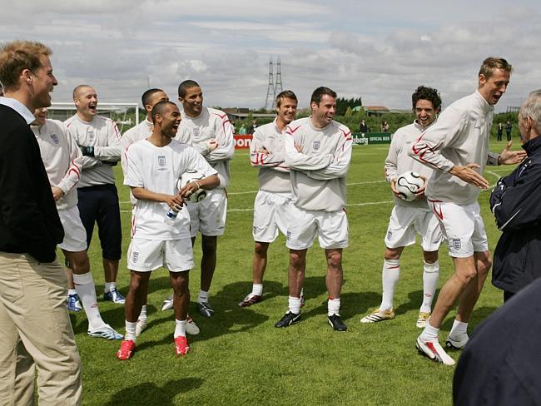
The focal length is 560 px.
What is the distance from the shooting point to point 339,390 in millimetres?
4477

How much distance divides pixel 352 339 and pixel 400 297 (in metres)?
1.63

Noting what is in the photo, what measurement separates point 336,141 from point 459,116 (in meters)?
1.54

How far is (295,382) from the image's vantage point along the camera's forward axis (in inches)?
182

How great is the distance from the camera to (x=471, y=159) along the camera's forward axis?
4973mm

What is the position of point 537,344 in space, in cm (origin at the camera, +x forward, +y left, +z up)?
(87, -42, -22)

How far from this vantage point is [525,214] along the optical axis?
133 inches

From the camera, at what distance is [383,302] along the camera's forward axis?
6281mm

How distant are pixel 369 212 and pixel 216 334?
8040 mm

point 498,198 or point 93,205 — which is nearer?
point 498,198

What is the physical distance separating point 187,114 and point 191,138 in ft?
1.19

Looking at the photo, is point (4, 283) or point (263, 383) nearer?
point (4, 283)

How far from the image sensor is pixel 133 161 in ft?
16.6

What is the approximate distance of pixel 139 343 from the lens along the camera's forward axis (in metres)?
5.54

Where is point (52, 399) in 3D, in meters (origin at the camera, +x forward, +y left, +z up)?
(3.13, 1.22, -1.10)

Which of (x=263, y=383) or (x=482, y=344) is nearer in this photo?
(x=482, y=344)

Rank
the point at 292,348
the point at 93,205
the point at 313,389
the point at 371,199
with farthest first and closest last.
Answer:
the point at 371,199
the point at 93,205
the point at 292,348
the point at 313,389

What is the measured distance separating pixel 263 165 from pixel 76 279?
2577 millimetres

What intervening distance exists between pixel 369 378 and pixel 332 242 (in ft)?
5.48

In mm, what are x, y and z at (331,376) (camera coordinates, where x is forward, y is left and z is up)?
(4734, -516, -1465)

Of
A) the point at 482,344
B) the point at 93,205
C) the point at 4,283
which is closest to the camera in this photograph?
the point at 482,344

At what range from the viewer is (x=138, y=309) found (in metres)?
5.21

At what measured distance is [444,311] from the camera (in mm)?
5031
